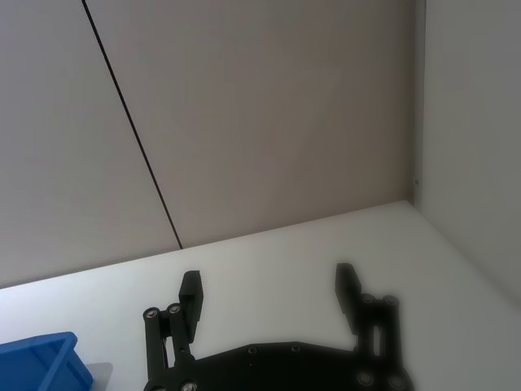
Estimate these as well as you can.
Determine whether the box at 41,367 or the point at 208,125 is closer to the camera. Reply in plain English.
Going with the box at 41,367.

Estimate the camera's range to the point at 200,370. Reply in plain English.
About 10.6 cm.

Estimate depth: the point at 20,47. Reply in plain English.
The depth is 42.8 cm.

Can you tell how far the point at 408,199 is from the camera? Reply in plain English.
Looks like 57.7 cm.

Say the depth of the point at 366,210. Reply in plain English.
About 57.2 cm from the camera.

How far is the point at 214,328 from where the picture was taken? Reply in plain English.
Depth: 41.3 cm.

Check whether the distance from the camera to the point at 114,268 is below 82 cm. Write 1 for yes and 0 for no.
1

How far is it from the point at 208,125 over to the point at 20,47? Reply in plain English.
The distance is about 26.8 cm.

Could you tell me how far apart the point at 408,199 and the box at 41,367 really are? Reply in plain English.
Looks like 59.4 cm.

